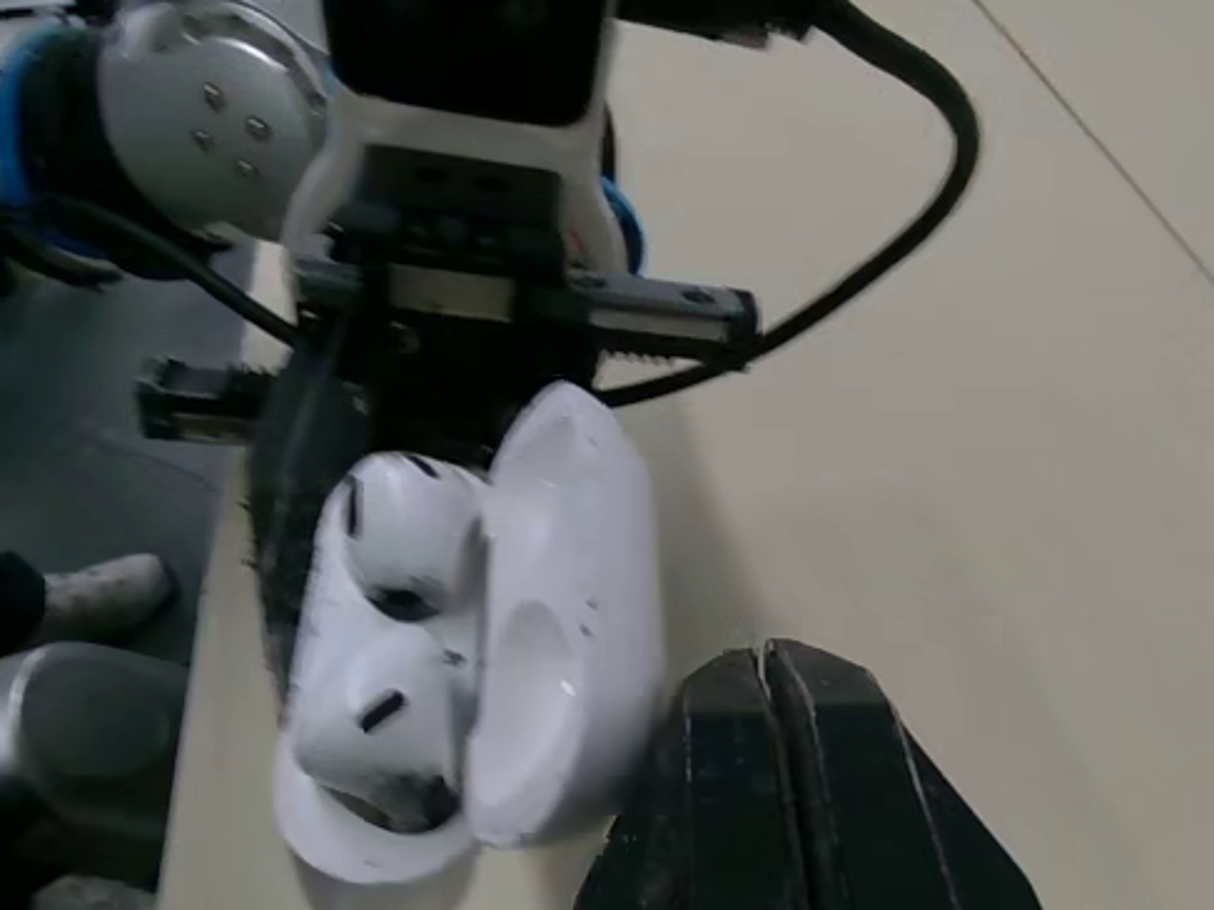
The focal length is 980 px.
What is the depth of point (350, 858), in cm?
8.8
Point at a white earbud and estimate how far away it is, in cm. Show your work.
Position in the image: (410, 519)
Edge pixels: (396, 614), (418, 456)
Size in the image = √((418 − 396)² + (614 − 456)²) = 160 px
Physical size ≈ 1.6 cm
Distance from the camera = focal length × physical size ÷ size in the image = 980 × 1.6 ÷ 160 = 9.8 cm
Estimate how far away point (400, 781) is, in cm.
8.6
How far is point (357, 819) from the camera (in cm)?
9.0
